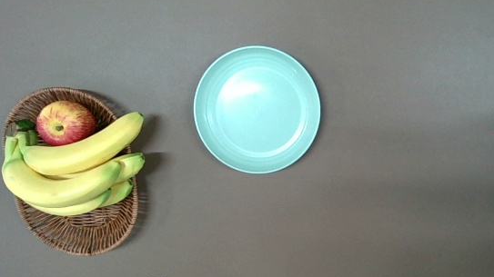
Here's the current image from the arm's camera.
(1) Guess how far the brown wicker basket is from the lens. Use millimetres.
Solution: Measured from the camera, the brown wicker basket is 607 millimetres away.
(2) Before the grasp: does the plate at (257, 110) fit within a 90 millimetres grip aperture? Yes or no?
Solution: No.
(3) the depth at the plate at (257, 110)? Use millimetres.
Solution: Judging by eye, the plate at (257, 110) is 570 millimetres from the camera.
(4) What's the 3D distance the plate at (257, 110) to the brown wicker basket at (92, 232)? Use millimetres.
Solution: The direct distance between the plate at (257, 110) and the brown wicker basket at (92, 232) works out to 359 millimetres.
